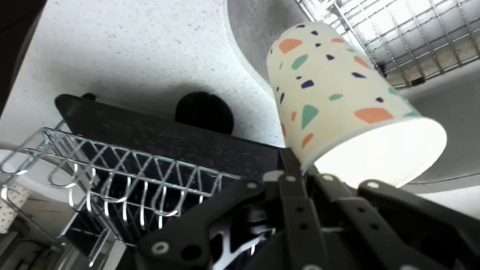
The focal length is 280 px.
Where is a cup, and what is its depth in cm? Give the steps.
Position in the image: (330, 86)
Endpoints: (299, 161), (380, 74)
Span in pixels = sqrt((380 - 299)**2 + (161 - 74)**2) = 119 px
True span ~ 6.9 cm
Depth = focal length * true span / span in pixels = 280 * 6.9 / 119 = 16.2 cm
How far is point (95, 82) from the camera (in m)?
0.37
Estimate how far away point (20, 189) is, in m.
0.79
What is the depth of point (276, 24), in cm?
39.9
